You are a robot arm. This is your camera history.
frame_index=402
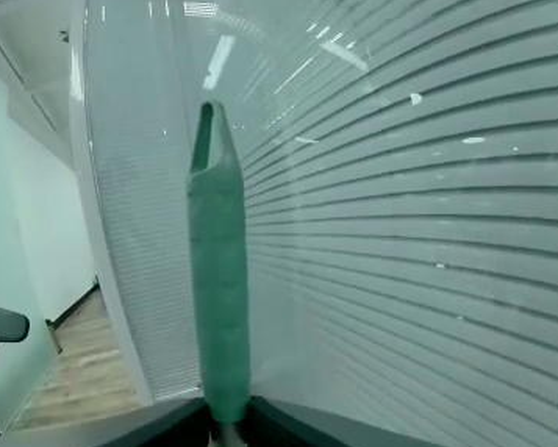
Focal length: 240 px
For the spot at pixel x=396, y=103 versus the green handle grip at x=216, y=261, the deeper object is the spot at pixel x=396, y=103.
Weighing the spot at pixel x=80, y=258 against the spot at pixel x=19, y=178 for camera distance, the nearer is the spot at pixel x=19, y=178.
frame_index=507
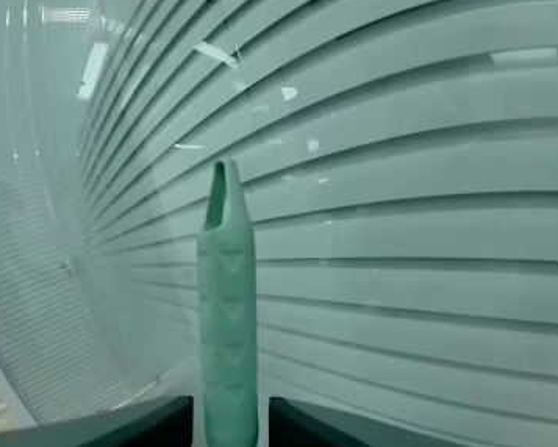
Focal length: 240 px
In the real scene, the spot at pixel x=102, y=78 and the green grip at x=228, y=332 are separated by 31 centimeters, point to point.
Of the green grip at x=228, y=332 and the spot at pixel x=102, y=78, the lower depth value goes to the green grip at x=228, y=332.
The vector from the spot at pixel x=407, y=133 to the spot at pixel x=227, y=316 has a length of 9 centimeters.
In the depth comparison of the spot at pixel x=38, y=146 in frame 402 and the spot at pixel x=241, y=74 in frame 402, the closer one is the spot at pixel x=241, y=74 in frame 402.
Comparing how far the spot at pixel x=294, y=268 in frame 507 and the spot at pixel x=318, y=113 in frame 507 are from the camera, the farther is the spot at pixel x=294, y=268 in frame 507.
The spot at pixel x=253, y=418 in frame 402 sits 8 centimeters from the camera.
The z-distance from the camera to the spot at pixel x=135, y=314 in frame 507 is 32 centimeters.
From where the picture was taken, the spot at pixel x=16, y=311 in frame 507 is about 46 centimeters away.
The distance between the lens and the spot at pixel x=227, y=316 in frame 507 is 8 centimeters.
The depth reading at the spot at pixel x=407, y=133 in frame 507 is 8 centimeters.
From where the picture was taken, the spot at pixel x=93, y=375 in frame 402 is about 102 centimeters away.
